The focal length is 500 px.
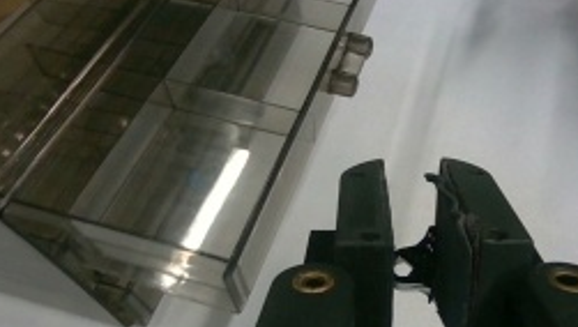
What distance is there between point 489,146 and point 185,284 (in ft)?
0.647

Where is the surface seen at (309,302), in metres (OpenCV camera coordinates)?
(0.003, 0.019, 0.067)

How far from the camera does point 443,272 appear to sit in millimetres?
85

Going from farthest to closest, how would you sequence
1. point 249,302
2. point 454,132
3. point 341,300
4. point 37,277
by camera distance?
point 454,132 > point 249,302 > point 37,277 > point 341,300

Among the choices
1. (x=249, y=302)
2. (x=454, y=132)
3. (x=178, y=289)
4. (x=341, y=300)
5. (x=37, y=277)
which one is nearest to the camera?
(x=341, y=300)

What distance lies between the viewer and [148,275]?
185 millimetres

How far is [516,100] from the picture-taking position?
11.99 inches

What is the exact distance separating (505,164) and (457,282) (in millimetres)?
222

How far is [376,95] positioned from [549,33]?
13.9cm

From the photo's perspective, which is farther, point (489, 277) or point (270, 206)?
point (270, 206)

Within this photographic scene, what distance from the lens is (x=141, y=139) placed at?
0.727 ft

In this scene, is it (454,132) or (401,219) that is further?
(454,132)

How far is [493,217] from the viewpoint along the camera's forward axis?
7.8 cm

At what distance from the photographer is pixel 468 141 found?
0.952 feet

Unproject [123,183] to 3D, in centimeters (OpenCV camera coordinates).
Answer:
(-6.6, 0.8, 21.5)

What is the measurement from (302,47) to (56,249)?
0.723ft

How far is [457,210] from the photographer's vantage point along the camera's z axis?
8.4 centimetres

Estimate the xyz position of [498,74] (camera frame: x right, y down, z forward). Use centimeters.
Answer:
(14.0, -6.0, 32.0)

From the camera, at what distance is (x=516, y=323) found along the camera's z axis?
7.2 centimetres

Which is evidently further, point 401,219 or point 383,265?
point 401,219

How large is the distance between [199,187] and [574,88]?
0.242 metres

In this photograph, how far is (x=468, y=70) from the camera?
0.325 meters

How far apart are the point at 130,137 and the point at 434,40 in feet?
0.738
